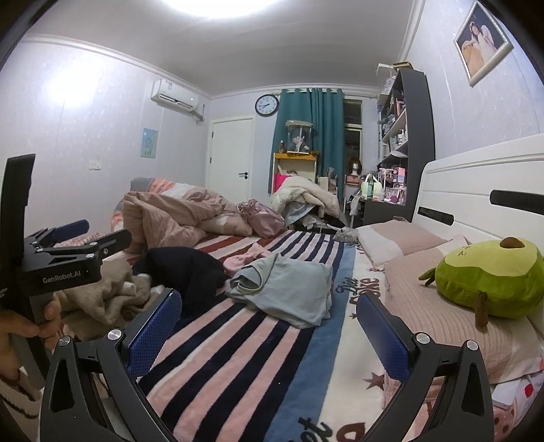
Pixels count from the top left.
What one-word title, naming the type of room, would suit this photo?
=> Bedroom
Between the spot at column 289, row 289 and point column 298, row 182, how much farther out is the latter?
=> 4.9 feet
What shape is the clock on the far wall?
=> Round
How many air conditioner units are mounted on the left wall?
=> There is one air conditioner unit on the left wall.
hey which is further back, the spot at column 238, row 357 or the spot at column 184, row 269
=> the spot at column 184, row 269
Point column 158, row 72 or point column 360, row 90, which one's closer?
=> point column 158, row 72
